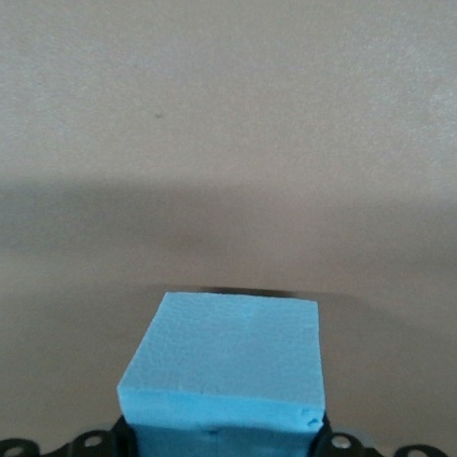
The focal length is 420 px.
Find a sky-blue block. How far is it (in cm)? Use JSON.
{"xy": [221, 390], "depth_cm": 12.2}
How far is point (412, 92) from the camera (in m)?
0.15
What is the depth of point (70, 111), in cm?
15.8
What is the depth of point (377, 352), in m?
0.18
